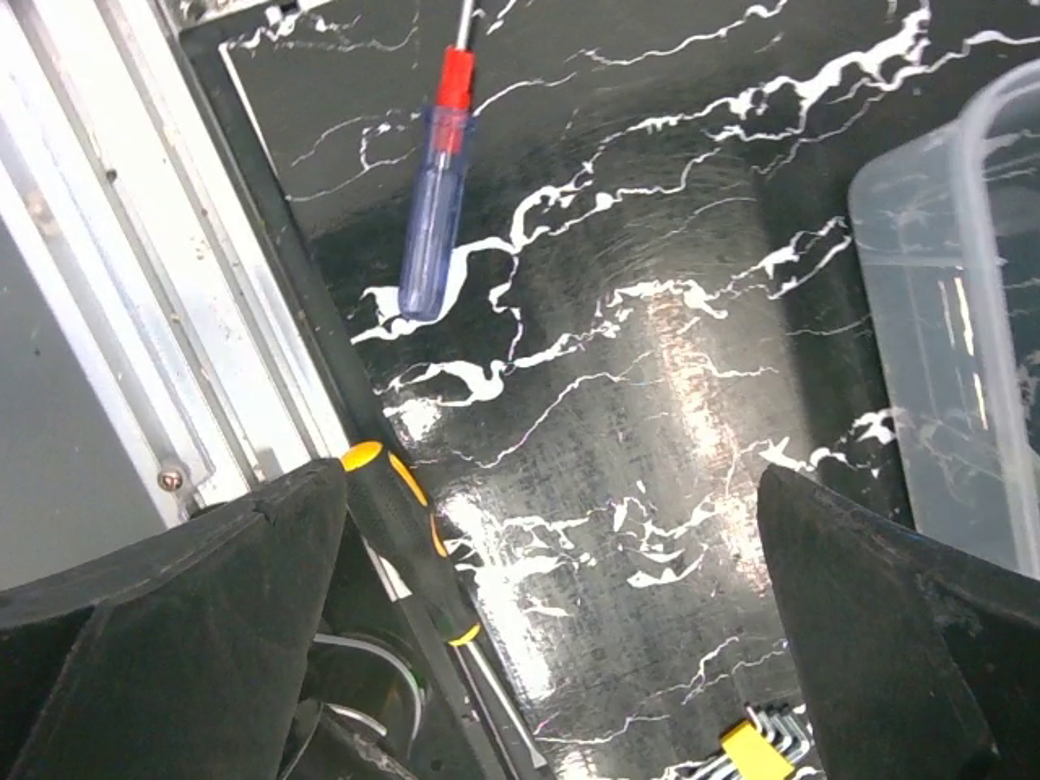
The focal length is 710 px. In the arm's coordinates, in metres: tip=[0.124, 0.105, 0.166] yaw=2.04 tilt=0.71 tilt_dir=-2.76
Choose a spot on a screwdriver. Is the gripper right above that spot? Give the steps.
Screwdriver: pixel (441, 182)
Spot straight below the gripper: (525, 378)
Offset right in the picture: about -0.033 m
Offset up in the picture: about 0.078 m
Picture right, in the arm's axes = (cos(yaw), sin(yaw)) = (cos(2.04), sin(2.04)) = (-0.452, 0.892)
Picture up, in the arm's axes = (-sin(yaw), cos(yaw)) = (-0.892, -0.452)
Move = offset right * picture right + offset up * picture up = -0.033 * (-0.452, 0.892) + 0.078 * (-0.892, -0.452) = (-0.055, -0.065) m
Target = tip + move = (0.124, 0.105) + (-0.055, -0.065) = (0.069, 0.040) m
Distance to move = sqrt((-0.055)^2 + (-0.065)^2) = 0.085 m
Lined up (within 0.02 m)? 0.085 >= 0.02, so no
